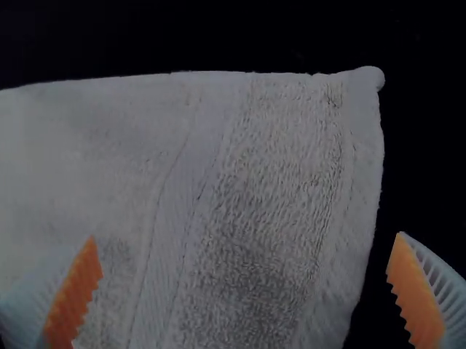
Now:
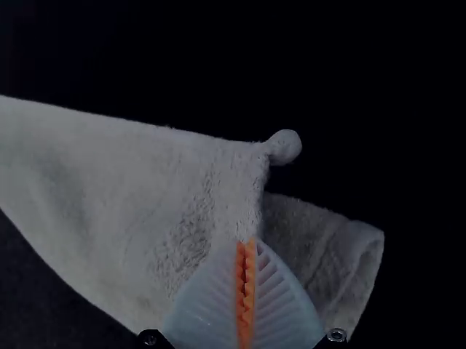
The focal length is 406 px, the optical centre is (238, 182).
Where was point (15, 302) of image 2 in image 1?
out of view
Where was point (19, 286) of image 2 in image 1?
out of view
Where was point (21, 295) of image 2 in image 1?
out of view
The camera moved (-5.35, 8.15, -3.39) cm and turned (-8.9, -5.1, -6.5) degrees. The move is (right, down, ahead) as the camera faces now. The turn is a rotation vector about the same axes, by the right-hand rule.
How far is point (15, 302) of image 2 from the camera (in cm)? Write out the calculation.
In image 1: out of view, so can't triangulate
Estimated depth ≈ 28.3 cm
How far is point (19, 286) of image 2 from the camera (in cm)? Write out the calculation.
In image 1: out of view, so can't triangulate
Estimated depth ≈ 28.2 cm
